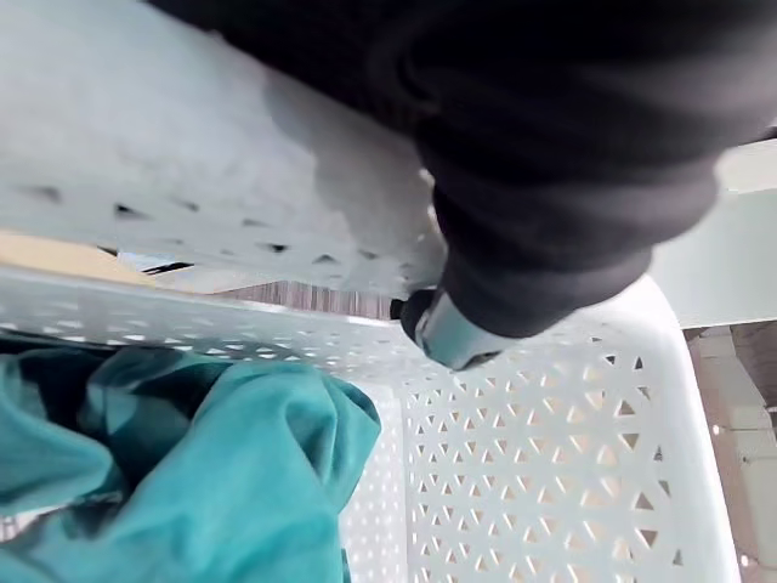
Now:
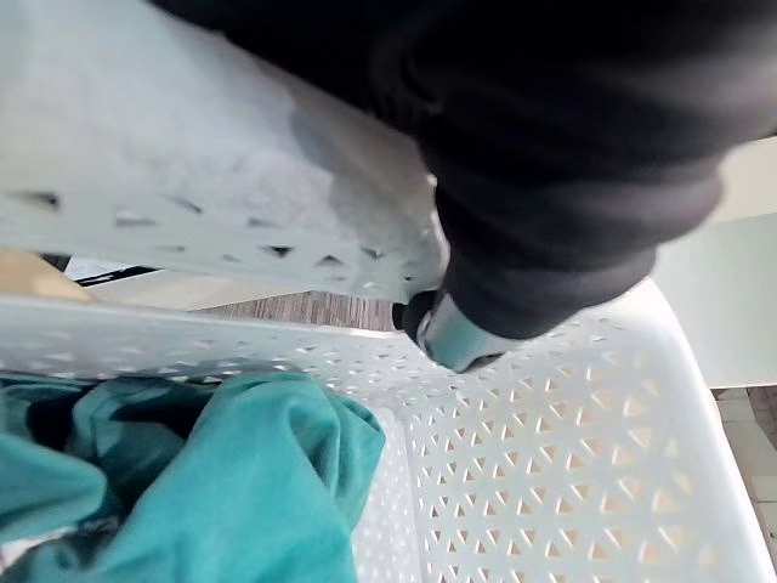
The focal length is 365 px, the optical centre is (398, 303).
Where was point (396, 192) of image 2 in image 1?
moved
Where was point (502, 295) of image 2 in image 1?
on the gripper
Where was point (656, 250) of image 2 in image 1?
on the gripper
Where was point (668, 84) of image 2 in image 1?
on the gripper
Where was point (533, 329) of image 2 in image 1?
on the gripper
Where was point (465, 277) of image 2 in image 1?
on the gripper
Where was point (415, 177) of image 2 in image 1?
moved
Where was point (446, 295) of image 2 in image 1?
on the gripper
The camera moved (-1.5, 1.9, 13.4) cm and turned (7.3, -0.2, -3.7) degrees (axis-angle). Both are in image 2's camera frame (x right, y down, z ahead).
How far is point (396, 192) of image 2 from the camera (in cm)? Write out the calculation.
Same point in image 1: it moved, so can't triangulate
Depth by eye: about 7.0 cm
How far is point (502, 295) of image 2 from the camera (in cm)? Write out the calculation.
Same point in image 1: it moves with the camera, so can't triangulate
Depth by eye: about 6.5 cm
